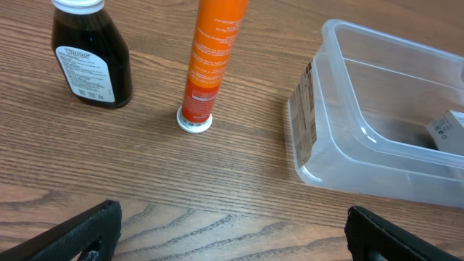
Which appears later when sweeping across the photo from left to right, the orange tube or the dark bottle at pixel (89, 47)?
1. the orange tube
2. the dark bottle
1. the orange tube
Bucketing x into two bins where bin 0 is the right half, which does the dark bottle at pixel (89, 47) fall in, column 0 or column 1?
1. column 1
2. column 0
1. column 1
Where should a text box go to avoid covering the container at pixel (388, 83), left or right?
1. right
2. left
2. left
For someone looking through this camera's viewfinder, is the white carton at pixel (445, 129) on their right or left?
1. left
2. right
2. right
